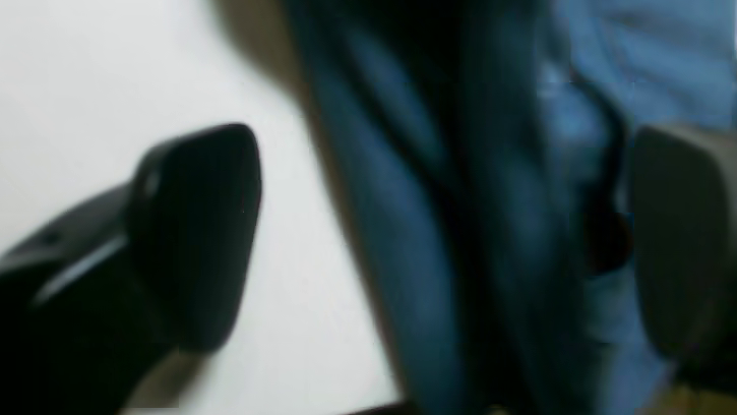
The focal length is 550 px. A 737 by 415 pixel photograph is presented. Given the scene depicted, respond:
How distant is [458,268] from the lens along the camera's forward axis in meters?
0.148

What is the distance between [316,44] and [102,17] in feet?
0.138

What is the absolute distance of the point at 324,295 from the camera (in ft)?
0.456

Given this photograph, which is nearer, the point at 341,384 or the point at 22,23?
the point at 22,23

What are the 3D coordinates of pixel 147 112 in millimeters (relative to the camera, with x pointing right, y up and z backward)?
(-42, 19, -115)

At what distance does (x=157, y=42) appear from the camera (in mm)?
115

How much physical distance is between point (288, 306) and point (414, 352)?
0.118 feet

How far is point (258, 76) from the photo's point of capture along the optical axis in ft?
0.418

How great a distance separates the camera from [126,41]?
112 mm

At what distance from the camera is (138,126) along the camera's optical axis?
0.114 m

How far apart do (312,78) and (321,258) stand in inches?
1.70

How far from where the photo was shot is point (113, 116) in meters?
0.112

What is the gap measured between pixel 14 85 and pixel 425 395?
11.3 centimetres

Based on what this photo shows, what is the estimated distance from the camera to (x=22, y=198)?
0.105 m

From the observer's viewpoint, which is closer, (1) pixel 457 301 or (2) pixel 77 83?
(2) pixel 77 83

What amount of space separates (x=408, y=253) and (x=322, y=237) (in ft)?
0.071

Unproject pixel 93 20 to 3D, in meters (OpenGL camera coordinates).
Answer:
(-0.050, 0.035, -0.109)

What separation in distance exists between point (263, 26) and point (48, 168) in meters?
0.051

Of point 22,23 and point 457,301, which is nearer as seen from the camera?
point 22,23

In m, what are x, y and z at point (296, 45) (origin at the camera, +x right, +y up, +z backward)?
(-0.016, 0.038, -0.131)

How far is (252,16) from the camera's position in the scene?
126mm
